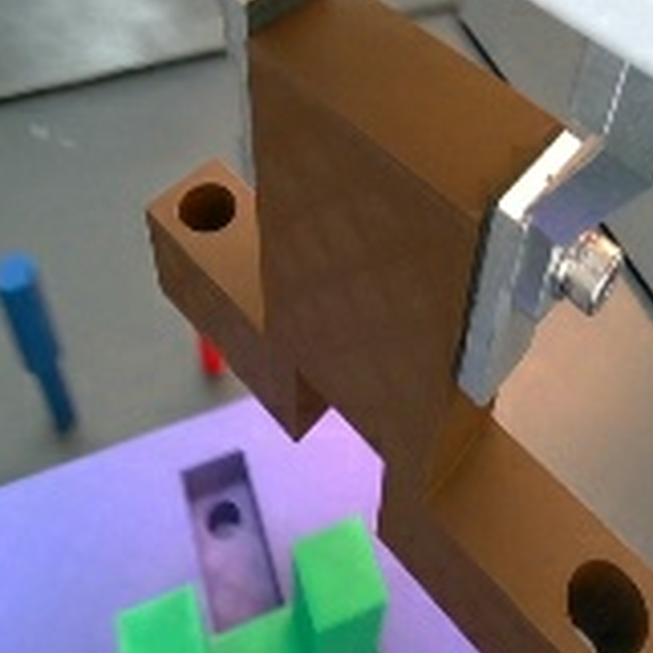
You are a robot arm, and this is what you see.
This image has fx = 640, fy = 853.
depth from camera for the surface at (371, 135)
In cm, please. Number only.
12.7
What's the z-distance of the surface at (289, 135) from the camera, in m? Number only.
0.145
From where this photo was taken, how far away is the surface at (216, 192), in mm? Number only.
238
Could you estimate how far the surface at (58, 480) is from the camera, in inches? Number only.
12.8
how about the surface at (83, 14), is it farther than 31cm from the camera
Yes.
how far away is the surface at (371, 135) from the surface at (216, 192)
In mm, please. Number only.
122
